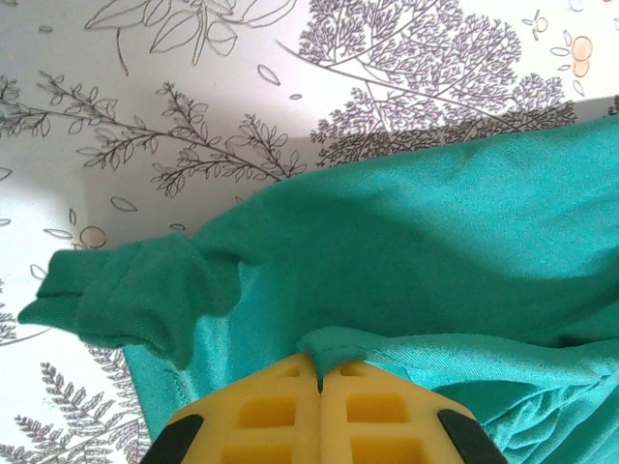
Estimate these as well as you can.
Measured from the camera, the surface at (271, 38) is 12.1 centimeters away.
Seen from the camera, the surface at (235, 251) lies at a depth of 11.5 centimeters.
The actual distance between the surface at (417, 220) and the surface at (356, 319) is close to 4.2 centimeters.
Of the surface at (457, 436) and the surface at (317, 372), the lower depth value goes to the surface at (457, 436).
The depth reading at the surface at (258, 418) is 7.2 centimeters.
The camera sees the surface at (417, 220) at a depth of 13.7 centimeters.
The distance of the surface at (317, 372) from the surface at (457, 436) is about 3.1 centimeters.
